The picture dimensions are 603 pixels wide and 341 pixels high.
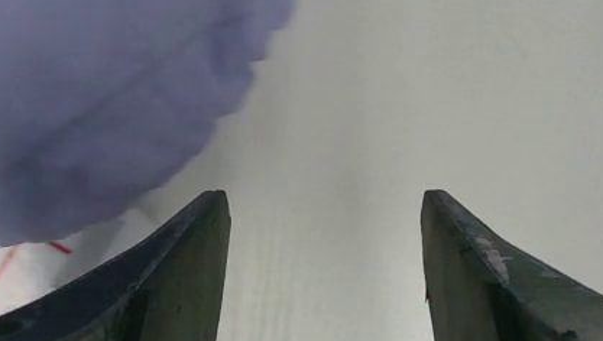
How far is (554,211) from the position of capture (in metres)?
0.271

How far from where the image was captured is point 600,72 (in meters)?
0.282

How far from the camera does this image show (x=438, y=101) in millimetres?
250

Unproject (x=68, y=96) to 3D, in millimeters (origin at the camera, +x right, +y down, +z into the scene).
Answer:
(-52, -17, 141)

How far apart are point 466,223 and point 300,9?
136mm

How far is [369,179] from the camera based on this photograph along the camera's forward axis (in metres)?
0.239

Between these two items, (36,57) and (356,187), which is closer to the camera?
(36,57)

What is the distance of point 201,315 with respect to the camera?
0.393 ft

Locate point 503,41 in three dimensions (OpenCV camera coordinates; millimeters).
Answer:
(87, -56, 262)

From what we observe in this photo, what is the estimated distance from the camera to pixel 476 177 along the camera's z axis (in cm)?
25.6

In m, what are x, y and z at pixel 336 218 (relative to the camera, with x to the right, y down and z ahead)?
(0.013, 0.018, 0.234)

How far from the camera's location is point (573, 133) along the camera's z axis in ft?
0.903

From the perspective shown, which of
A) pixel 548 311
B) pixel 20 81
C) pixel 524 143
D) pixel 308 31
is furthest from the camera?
pixel 524 143

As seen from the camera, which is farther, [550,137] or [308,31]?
[550,137]

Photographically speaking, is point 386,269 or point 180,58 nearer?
point 180,58

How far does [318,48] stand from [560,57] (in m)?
0.118

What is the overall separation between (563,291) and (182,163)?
0.098 meters

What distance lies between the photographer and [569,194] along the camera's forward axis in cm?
27.4

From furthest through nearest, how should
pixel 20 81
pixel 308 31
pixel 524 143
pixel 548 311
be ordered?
pixel 524 143, pixel 308 31, pixel 20 81, pixel 548 311

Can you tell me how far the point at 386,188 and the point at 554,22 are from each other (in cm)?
11.4

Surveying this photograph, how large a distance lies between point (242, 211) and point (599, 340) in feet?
0.542

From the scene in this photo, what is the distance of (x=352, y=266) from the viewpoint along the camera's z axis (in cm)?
23.6

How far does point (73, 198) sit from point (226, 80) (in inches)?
1.80
